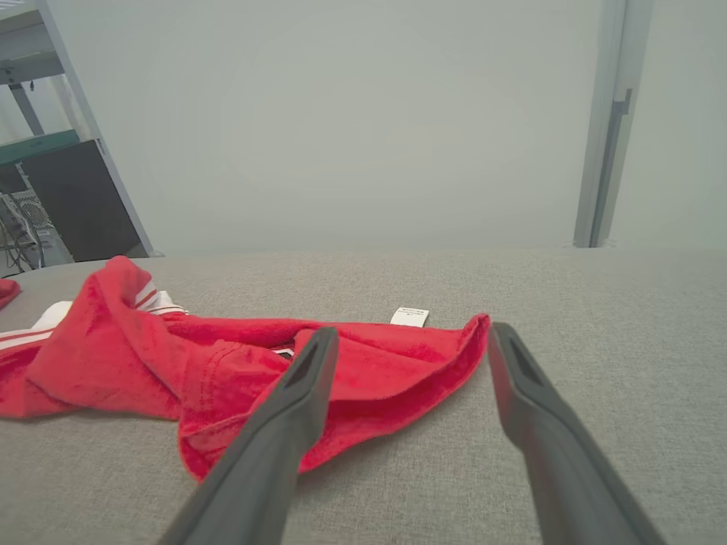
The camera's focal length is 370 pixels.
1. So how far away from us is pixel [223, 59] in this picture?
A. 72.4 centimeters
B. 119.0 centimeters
A
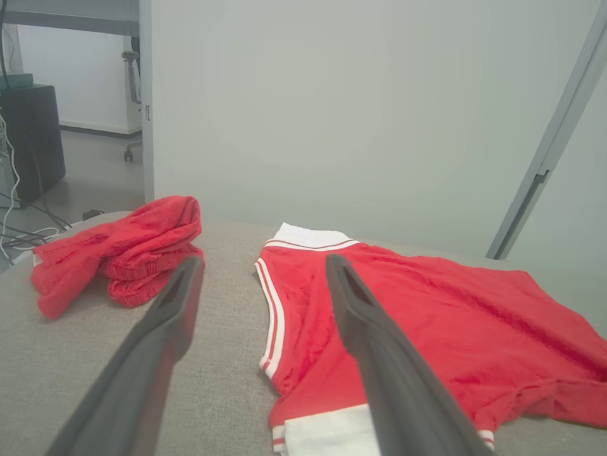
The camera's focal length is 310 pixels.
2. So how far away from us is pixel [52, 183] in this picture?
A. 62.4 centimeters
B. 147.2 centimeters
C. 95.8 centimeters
B
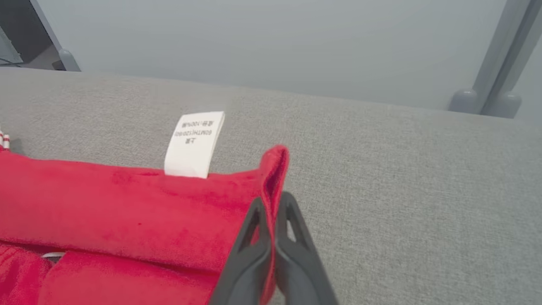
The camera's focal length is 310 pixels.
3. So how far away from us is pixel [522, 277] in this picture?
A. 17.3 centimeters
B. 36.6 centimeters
A
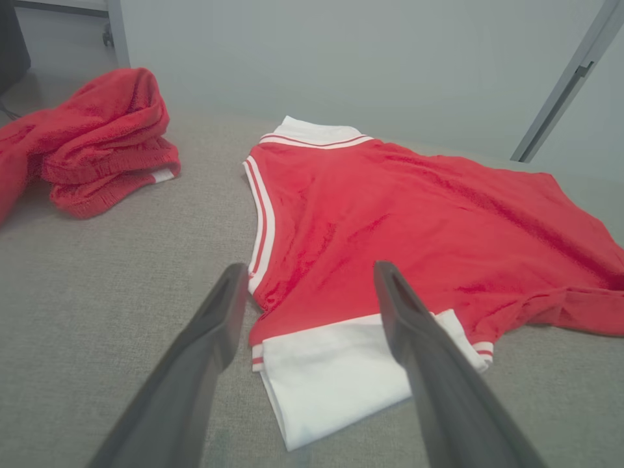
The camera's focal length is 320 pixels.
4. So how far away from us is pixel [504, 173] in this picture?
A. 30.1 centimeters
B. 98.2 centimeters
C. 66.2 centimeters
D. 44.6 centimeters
D
